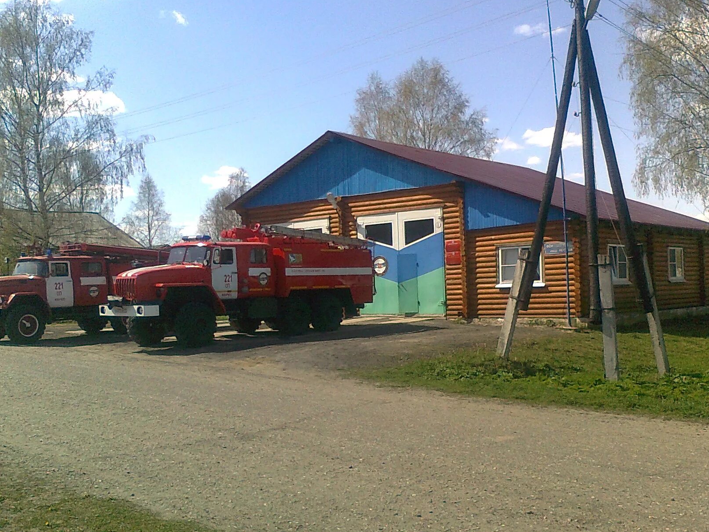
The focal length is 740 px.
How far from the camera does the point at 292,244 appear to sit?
18873 millimetres

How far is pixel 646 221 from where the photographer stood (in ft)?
77.1

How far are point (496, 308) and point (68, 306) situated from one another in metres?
12.0

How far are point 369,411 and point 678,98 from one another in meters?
14.7

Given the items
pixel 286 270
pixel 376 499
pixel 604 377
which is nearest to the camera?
pixel 376 499

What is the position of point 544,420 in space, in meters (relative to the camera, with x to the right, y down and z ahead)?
(2.22, 1.81, 8.62)

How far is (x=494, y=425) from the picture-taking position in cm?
835

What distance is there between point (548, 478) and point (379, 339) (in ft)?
35.7

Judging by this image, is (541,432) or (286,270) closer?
(541,432)

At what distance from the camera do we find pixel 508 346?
12697mm

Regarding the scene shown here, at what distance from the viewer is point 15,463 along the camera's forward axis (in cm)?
695

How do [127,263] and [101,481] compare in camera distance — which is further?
[127,263]

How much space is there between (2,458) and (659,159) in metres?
18.2

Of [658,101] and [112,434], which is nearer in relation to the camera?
[112,434]

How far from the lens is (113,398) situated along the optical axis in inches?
407

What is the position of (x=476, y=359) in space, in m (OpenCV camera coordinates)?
(2.11, 1.62, 12.75)

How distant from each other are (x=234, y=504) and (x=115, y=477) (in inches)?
55.5

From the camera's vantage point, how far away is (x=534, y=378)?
38.3ft

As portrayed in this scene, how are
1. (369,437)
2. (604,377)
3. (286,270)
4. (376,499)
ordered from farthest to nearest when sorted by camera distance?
1. (286,270)
2. (604,377)
3. (369,437)
4. (376,499)

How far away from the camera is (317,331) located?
19.7 metres

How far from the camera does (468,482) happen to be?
6.04m

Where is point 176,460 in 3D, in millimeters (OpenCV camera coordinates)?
(-1680, 1839, 6955)

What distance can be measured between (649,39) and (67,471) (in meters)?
18.7
